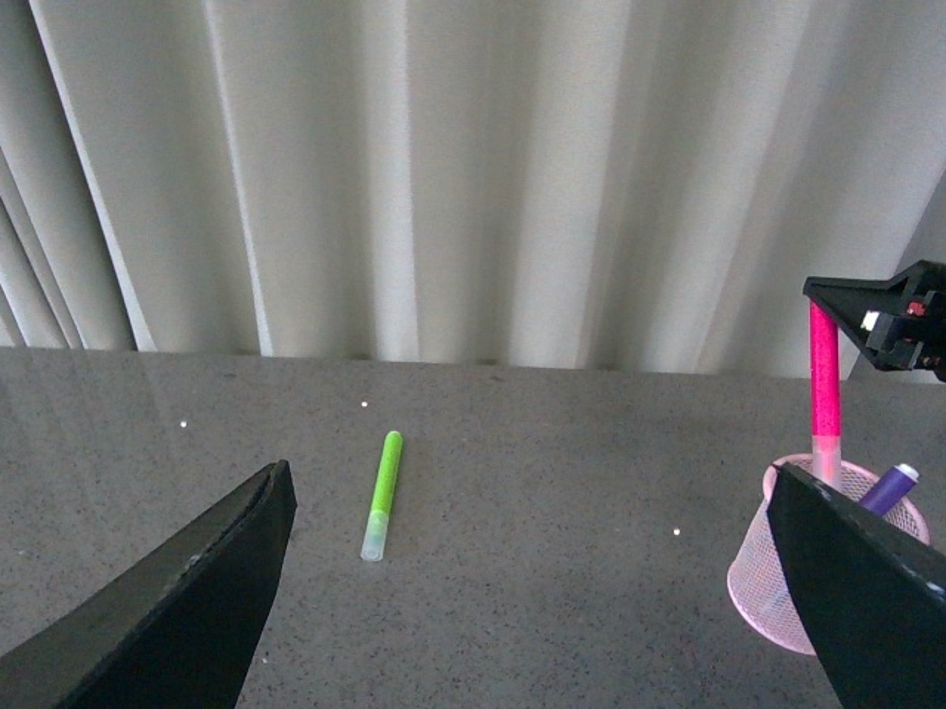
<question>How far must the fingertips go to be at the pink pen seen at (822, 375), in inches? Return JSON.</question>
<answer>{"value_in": 11.8}</answer>
